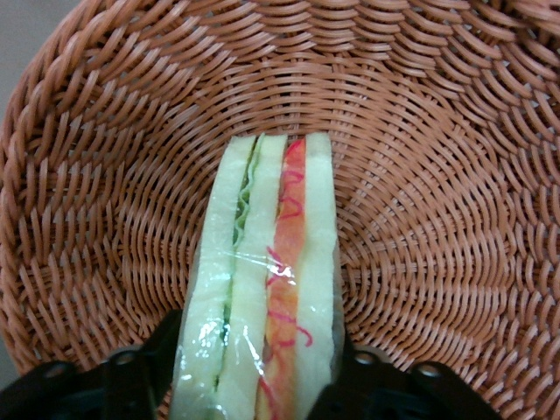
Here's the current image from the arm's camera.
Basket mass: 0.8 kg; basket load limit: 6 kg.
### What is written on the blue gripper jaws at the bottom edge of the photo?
The gripper jaws are black, not blue.

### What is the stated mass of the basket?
0.8 kg

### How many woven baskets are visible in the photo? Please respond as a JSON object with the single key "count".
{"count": 1}

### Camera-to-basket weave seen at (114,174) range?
Approximately 18.2 cm

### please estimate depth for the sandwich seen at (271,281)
Approximately 11.7 cm

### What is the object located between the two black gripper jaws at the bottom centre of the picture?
A wrapped sandwich

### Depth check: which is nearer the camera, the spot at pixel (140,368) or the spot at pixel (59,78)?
The spot at pixel (140,368)

